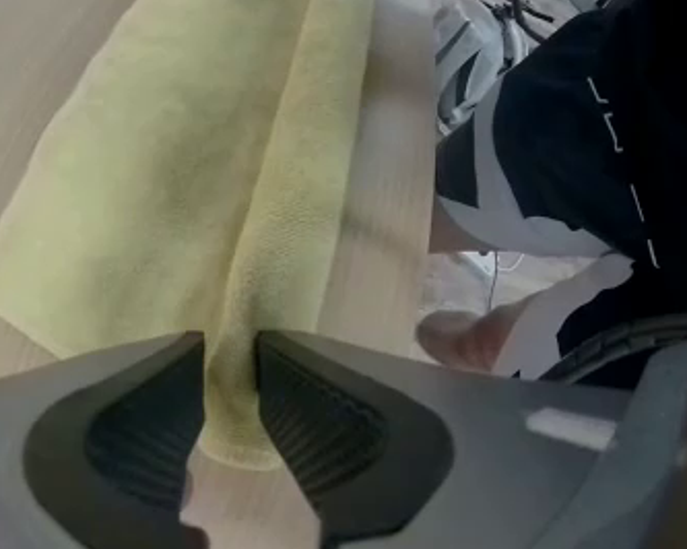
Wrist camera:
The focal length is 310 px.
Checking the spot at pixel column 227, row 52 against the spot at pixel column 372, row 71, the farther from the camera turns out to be the spot at pixel column 372, row 71.
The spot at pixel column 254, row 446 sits 13.0 centimeters from the camera.
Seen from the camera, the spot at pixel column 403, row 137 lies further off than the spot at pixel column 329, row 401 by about 7.1 centimeters.
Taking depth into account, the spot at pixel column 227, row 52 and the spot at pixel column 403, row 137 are 10.4 centimeters apart.
